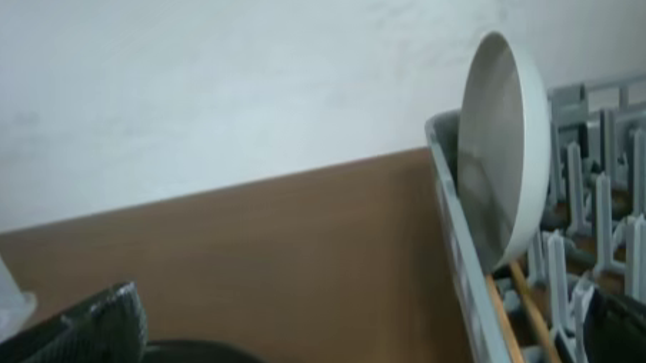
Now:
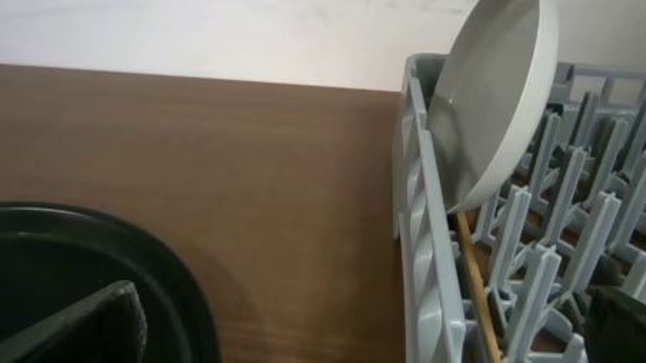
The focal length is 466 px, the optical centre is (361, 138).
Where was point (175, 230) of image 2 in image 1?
[260, 339]
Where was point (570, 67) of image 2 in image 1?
[581, 87]
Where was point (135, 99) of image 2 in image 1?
[199, 219]
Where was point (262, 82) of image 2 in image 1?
[305, 171]
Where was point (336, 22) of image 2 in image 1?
[356, 100]
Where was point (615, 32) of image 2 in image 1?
[619, 33]
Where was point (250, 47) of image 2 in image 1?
[287, 144]
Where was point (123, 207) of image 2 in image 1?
[212, 327]
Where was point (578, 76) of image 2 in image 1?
[591, 93]
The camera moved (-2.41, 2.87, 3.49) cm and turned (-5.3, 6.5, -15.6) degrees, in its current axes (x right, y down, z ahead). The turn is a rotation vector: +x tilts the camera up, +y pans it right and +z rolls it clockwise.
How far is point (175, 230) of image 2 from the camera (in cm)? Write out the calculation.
Match in image 1: (260, 339)
Lens distortion: small
Corrected for the turn = (260, 339) rotated by (5.3, -6.5, 15.6) degrees = (162, 255)
Parallax in y = 255 - 230 = 25 px
Pixels from centre = 255 - 138 = 117 px
Depth = (focal length * move down - pixels from centre * move ahead) / parallax = (466 * 2.87 - 117 * 3.49) / 25 = (1337.42 - 408.33) / 25 = 929.09 / 25 = 37.2 cm
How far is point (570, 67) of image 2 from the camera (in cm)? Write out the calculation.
Match in image 1: (581, 87)
Lens distortion: small
Corrected for the turn = (581, 87) rotated by (5.3, -6.5, 15.6) degrees = (532, 99)
Parallax in x = 532 - 570 = -38 px
Pixels from centre = 532 - 361 = 171 px
Depth = (focal length * move right - pixels from centre * move ahead) / parallax = (466 * (-2.41) - 171 * 3.49) / (-38) = (-1123.06 - 596.79) / (-38) = -1719.85 / (-38) = 45.3 cm
